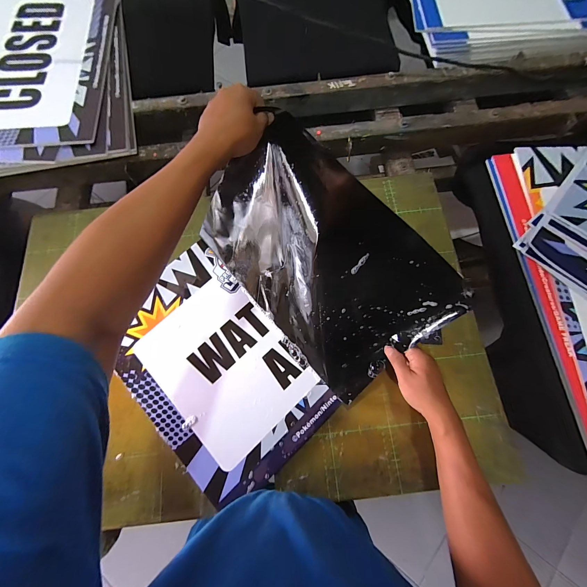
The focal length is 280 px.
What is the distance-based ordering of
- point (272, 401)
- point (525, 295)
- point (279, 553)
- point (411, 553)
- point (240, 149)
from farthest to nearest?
point (411, 553) → point (525, 295) → point (272, 401) → point (240, 149) → point (279, 553)

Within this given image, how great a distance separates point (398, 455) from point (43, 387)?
0.487 meters

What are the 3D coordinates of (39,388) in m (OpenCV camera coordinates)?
(-0.162, 0.060, 0.176)

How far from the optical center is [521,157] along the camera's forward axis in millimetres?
594

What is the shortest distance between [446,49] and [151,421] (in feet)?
3.359

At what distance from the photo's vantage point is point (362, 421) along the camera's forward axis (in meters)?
0.475

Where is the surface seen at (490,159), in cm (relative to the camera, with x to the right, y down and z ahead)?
(42.9, -29.1, 60.3)

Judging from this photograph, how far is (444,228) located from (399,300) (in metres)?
0.261

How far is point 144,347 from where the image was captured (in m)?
0.514

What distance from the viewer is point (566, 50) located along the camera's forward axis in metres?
0.626

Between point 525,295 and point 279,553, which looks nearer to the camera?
point 279,553

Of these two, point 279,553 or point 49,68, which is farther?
point 49,68

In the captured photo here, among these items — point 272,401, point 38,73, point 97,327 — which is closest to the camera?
point 97,327

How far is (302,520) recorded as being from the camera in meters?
0.328

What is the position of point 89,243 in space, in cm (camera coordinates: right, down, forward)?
(-16.7, -4.1, 22.6)

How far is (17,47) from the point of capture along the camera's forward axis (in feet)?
2.029

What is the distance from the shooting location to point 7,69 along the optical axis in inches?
23.55

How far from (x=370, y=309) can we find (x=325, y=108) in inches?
21.24

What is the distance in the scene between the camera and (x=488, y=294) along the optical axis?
2.023 feet

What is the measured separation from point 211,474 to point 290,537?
20.4cm

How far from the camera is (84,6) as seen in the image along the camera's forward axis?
2.228 feet

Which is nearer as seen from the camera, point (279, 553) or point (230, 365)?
point (279, 553)

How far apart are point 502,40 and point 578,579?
1.979 meters
